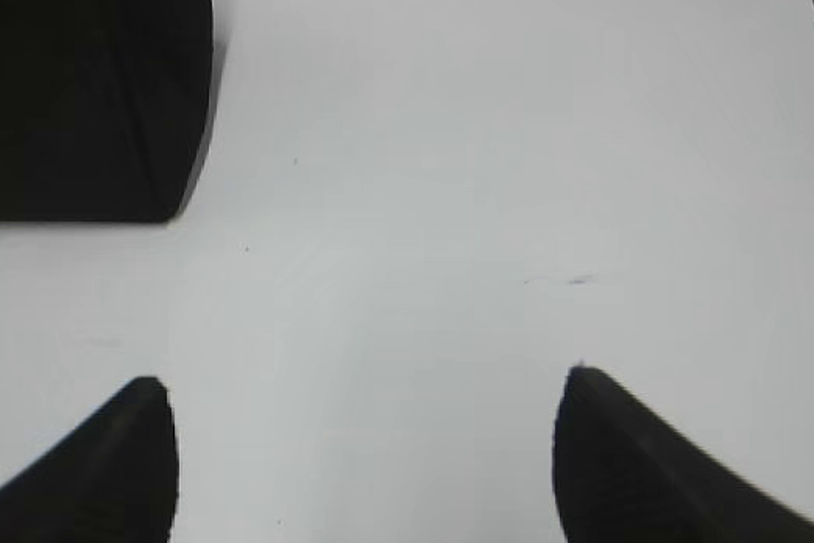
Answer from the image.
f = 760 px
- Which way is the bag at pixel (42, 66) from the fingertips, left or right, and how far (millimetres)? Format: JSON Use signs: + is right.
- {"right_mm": -144}
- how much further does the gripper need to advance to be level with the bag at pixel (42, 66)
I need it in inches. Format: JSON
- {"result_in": 10.3}
